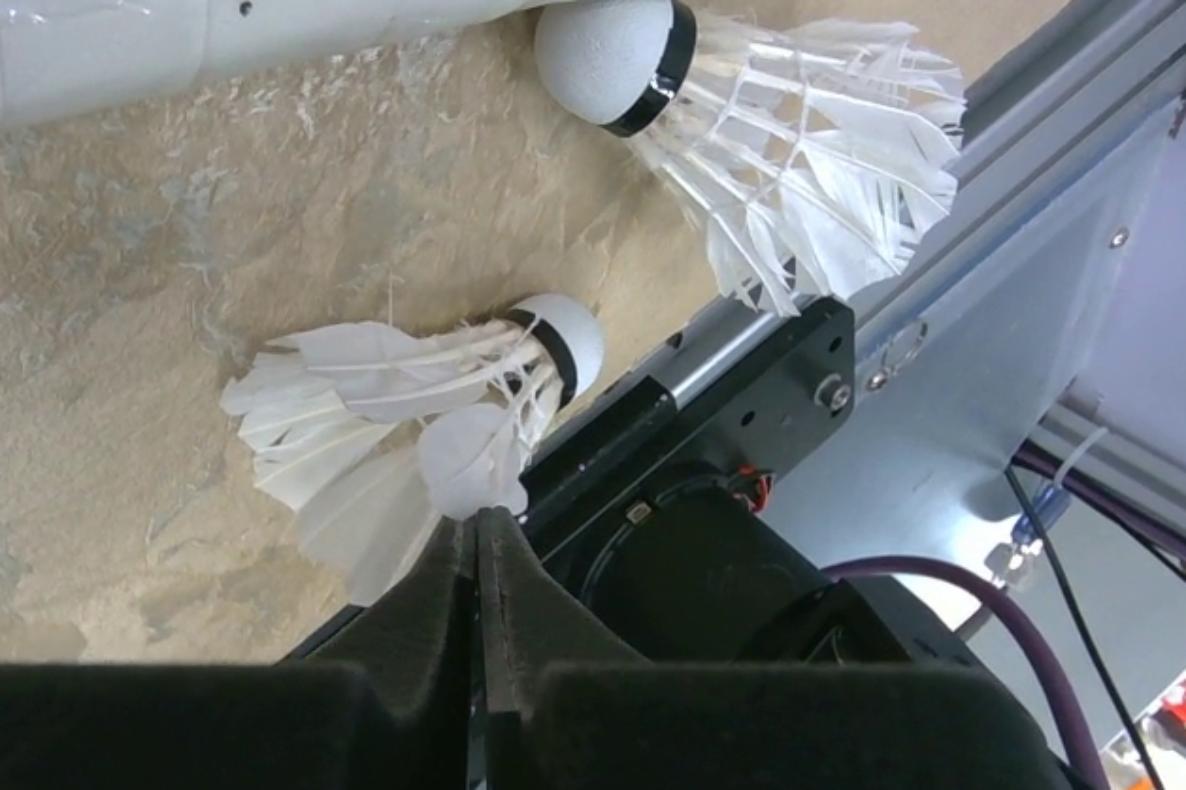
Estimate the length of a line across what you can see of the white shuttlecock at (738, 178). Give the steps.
Actual size ≈ 5.6 cm
Edges: (725, 293), (756, 29)
Size in the image = √((756 − 725)² + (293 − 29)²) = 266 px
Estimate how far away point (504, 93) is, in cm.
16.4
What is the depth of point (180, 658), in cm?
20.9
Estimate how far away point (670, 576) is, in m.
0.242
